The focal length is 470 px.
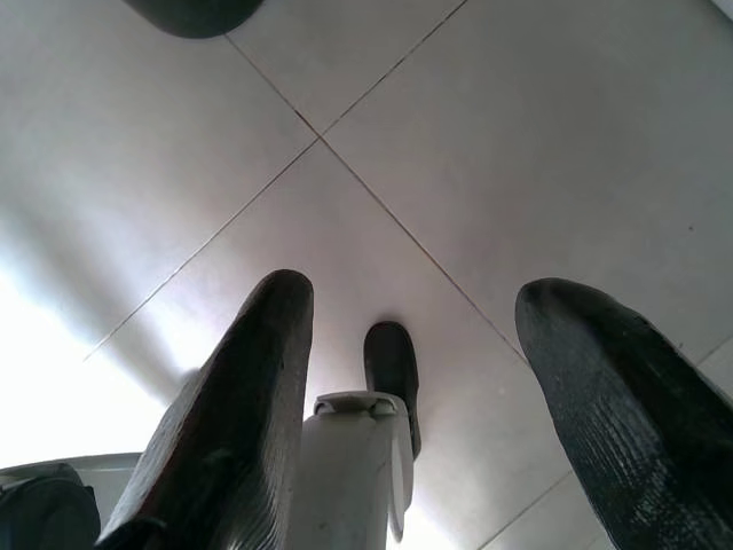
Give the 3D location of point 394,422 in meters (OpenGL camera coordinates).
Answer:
(0.019, -0.107, -0.323)

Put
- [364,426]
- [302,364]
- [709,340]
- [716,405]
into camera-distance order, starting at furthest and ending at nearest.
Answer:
[709,340]
[364,426]
[302,364]
[716,405]

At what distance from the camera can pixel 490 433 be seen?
63.5cm

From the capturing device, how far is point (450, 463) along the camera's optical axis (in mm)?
643

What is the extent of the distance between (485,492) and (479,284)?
0.291 m

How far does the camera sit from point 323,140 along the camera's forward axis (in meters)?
0.644

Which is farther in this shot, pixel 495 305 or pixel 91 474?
pixel 495 305

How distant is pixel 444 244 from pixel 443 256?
0.016m

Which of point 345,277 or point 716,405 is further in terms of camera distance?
point 345,277

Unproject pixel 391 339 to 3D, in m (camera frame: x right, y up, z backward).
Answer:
(0.033, -0.096, -0.631)

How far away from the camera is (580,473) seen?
78mm

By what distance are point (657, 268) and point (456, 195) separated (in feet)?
0.944

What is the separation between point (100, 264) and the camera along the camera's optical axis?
0.680m

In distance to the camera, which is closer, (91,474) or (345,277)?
(91,474)

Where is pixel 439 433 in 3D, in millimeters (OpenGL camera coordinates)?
(101, -230, -644)

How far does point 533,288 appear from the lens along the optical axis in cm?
9.6

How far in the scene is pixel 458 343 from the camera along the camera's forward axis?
63.7 centimetres

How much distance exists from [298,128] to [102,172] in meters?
0.301

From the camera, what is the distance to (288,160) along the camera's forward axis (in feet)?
2.134

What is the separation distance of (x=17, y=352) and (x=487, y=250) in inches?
28.44

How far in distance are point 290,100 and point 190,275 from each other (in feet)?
0.953

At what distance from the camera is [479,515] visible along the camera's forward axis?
25.28 inches

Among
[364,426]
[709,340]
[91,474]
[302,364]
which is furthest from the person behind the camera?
[709,340]
